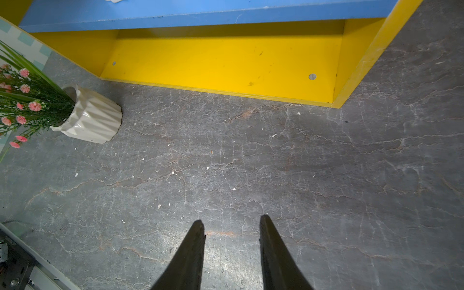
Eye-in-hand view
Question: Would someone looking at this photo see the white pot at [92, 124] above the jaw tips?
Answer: Yes.

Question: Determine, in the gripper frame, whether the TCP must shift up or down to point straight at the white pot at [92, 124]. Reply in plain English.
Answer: In the gripper frame, the vertical direction toward the white pot at [92, 124] is down.

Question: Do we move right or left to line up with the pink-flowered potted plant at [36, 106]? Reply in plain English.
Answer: Measured against the claw, the pink-flowered potted plant at [36, 106] lies left.

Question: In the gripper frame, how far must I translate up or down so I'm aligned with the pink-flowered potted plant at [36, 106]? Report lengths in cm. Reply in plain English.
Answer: In gripper coordinates, the vertical correction needed to align with the pink-flowered potted plant at [36, 106] is 3.2 cm up.

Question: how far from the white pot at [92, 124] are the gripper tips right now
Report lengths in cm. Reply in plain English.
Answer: From the end effector fingertips to the white pot at [92, 124] it is 32.9 cm.

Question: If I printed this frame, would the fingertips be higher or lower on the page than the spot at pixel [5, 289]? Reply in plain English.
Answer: The fingertips are higher in the frame.

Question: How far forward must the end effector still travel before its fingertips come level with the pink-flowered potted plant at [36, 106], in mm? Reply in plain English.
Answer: For the fingertips to be even with the pink-flowered potted plant at [36, 106], the arm must advance 138 mm.

